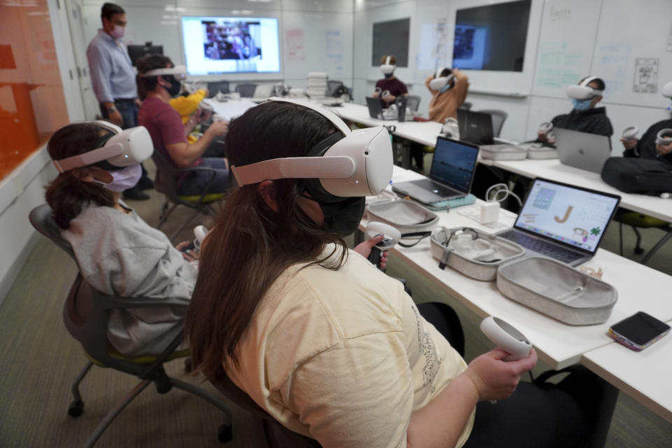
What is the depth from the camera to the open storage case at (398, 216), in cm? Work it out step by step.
Edge pixels: (370, 202), (433, 228)
Actual size across the line of sight ≈ 31.2 cm
Apparent size = √((433 - 370)² + (228 - 202)²) = 68 px
Focal length ≈ 420 px
Distance from the camera = focal length × actual size / apparent size = 420 × 31.2 / 68 = 192.7 cm
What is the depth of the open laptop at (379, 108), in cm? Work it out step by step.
Edge pixels: (366, 105), (397, 110)
Actual size across the line of sight ≈ 36.0 cm
Apparent size = √((397 - 366)² + (110 - 105)²) = 31 px
Distance from the camera = focal length × actual size / apparent size = 420 × 36.0 / 31 = 487.7 cm
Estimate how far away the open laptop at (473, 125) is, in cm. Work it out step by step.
Edge pixels: (478, 111), (478, 145)
Actual size across the line of sight ≈ 27.4 cm
Apparent size = 145 - 111 = 34 px
Distance from the camera = focal length × actual size / apparent size = 420 × 27.4 / 34 = 338.5 cm
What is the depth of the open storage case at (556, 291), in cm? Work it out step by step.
Edge pixels: (500, 266), (611, 314)
Actual size across the line of sight ≈ 37.4 cm
Apparent size = √((611 - 500)² + (314 - 266)²) = 121 px
Distance from the camera = focal length × actual size / apparent size = 420 × 37.4 / 121 = 129.8 cm
